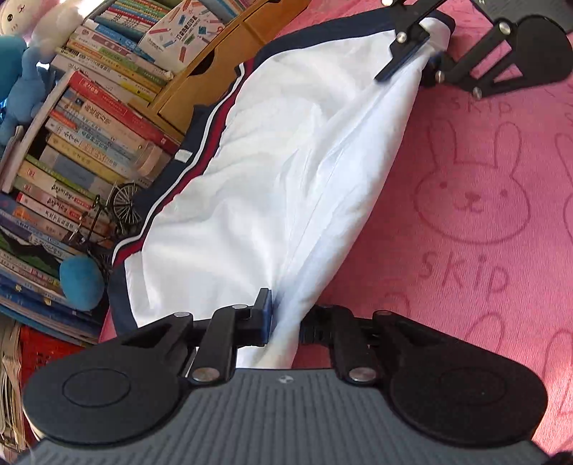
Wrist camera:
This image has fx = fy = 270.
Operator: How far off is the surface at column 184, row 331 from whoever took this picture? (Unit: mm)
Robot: 82 millimetres
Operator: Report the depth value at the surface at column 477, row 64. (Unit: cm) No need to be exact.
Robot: 10 centimetres
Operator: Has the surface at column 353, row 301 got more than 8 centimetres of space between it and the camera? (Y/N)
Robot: Y
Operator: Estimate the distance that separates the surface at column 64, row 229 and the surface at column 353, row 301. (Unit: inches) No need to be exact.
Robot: 16 inches
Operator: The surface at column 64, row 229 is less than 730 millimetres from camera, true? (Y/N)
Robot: Y
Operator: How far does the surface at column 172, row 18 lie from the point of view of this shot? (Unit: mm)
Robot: 292 millimetres
